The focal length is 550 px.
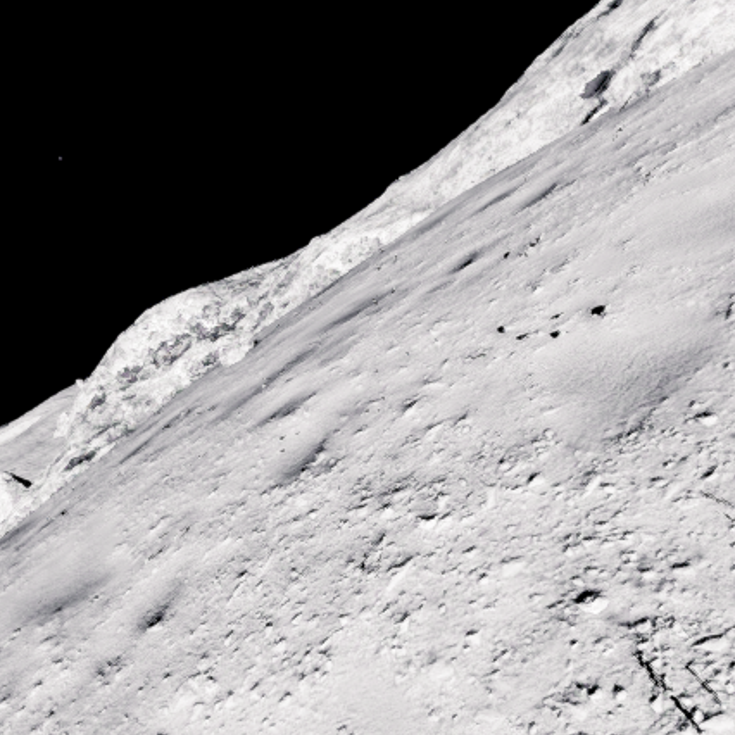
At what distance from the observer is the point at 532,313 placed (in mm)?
3980

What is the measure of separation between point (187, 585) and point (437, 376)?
7.21 ft

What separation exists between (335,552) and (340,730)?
0.97 meters

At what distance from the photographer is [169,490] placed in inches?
188

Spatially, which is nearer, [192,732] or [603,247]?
[192,732]

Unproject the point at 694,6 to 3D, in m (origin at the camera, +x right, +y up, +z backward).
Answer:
(4.01, 4.48, -7.70)

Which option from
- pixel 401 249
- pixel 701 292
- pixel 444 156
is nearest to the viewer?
pixel 701 292

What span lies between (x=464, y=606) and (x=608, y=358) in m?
1.61

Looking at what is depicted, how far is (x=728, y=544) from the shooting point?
79.2 inches

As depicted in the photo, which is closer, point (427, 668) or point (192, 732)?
point (427, 668)

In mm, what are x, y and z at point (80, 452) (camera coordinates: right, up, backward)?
(-5314, -1576, -9552)

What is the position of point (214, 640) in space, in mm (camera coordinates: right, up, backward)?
(-841, -1500, -2869)

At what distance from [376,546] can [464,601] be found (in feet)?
2.10

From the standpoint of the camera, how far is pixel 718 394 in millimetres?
2580

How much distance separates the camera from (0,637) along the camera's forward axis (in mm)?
4143

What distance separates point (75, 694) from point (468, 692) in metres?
2.53

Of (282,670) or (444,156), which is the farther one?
(444,156)

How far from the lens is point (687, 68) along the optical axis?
7.34 meters

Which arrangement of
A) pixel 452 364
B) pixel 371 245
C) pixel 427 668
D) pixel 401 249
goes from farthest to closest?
pixel 371 245, pixel 401 249, pixel 452 364, pixel 427 668

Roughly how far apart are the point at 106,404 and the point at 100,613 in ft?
26.8

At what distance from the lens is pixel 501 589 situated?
2.29m

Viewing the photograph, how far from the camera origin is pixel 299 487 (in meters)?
3.70

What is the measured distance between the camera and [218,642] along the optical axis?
2844 mm
